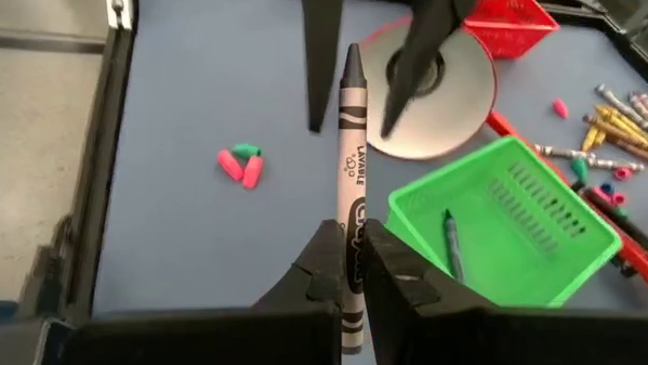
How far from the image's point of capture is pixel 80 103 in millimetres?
1263

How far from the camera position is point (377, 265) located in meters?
0.081

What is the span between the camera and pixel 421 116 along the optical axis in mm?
339

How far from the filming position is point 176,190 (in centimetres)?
26.3

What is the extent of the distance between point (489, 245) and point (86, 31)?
1.750m

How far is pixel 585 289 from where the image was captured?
11.76 inches

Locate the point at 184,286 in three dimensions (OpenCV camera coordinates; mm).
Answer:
(-91, 67, 226)

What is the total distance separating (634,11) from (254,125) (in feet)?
12.442

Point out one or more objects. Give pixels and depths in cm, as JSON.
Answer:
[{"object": "grey crayon", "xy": [351, 153], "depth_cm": 10.0}]

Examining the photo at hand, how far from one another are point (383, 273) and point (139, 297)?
19.7 cm

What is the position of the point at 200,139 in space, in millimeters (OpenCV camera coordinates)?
(-104, -36, 294)

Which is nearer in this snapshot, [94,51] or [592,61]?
[592,61]

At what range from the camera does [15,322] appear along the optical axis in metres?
0.150

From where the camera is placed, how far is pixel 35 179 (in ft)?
3.490

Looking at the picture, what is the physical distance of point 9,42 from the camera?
4.426 feet

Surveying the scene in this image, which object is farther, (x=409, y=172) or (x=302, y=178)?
(x=409, y=172)

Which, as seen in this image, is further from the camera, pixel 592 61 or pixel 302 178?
pixel 592 61

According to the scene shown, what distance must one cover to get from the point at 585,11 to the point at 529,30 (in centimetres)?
27.5
